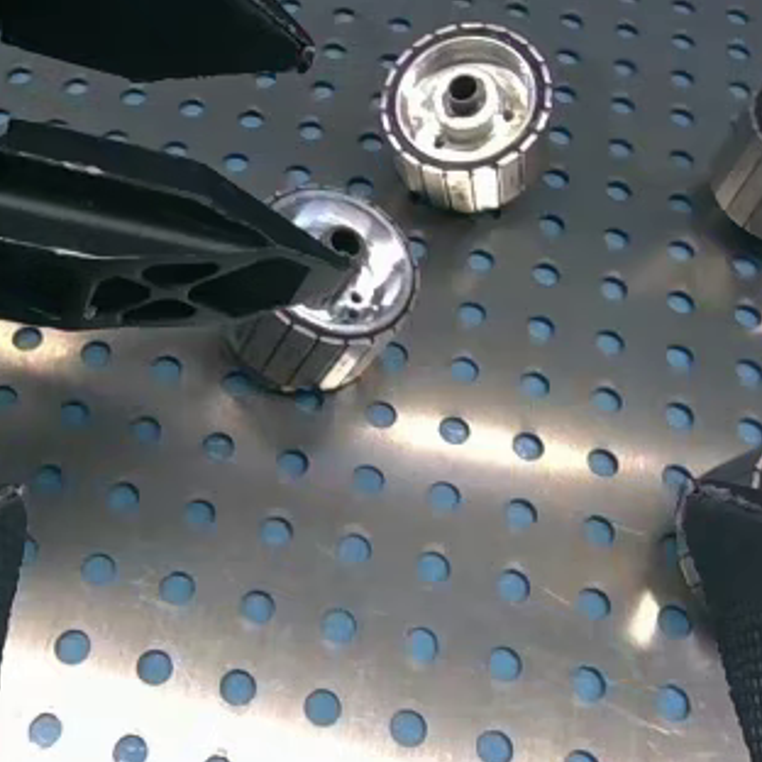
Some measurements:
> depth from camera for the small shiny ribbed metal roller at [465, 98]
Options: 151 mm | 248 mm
248 mm
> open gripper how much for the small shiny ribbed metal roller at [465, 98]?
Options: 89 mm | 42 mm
42 mm
